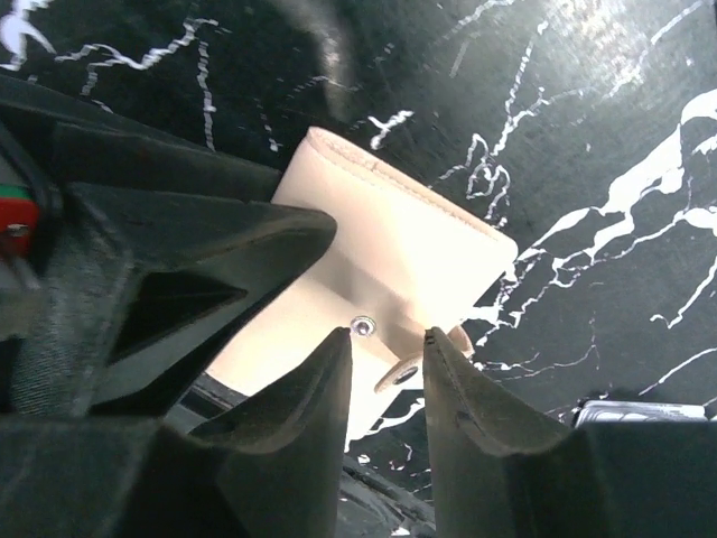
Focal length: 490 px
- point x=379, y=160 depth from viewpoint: 6 in
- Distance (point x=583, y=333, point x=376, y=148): 4 in
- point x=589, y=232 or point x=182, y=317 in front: point x=182, y=317
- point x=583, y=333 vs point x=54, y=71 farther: point x=583, y=333
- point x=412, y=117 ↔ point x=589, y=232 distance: 3 in
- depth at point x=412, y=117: 6 in
